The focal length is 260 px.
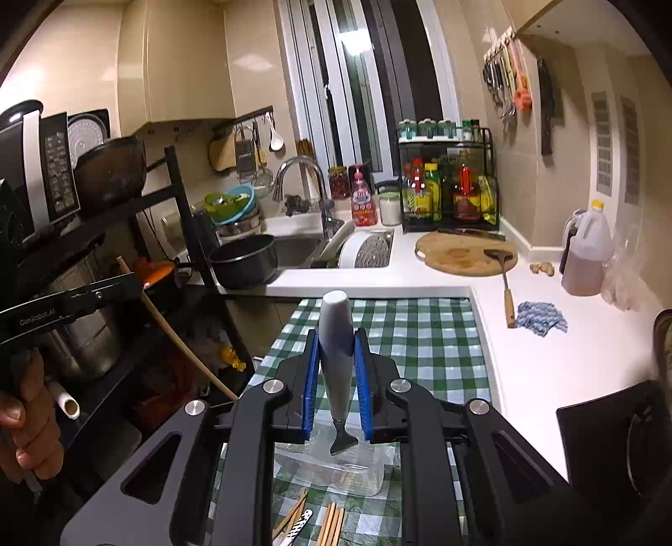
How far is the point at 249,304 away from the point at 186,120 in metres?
0.864

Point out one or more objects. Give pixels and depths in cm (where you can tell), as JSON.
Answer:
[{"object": "striped-handled utensil", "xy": [300, 523]}, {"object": "green checked tabletop", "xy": [420, 336], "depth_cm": 55.3}, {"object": "clear plastic container", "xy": [357, 475]}]

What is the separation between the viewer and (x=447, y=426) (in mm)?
63

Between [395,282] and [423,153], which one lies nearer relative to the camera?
[395,282]

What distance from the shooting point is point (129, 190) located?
0.528 meters

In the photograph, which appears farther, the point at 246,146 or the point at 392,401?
the point at 246,146

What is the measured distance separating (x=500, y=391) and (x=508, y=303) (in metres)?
0.232

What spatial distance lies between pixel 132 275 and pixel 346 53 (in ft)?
4.388

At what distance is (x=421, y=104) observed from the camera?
0.952m

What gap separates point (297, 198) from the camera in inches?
41.54

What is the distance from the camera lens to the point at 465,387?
0.405 metres

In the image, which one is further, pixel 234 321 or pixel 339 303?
pixel 234 321

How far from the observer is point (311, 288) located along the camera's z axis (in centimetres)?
74.6

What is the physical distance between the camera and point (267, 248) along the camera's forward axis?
2.432 ft

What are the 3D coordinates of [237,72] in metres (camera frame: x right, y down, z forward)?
(-0.513, -1.052, 0.962)

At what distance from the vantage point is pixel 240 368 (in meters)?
0.959

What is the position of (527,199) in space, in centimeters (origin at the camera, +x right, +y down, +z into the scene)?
(58.2, -22.9, 59.9)

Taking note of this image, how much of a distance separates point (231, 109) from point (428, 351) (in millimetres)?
1373
